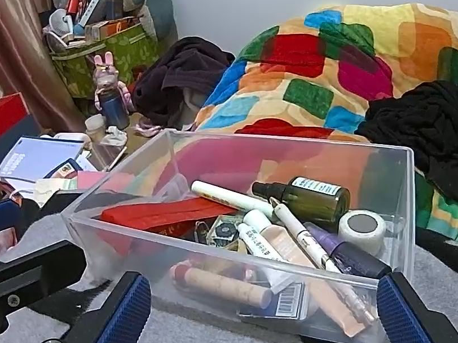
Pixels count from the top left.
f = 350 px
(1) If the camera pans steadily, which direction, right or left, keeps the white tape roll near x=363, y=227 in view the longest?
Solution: right
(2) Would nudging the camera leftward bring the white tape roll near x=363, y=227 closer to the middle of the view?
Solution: no
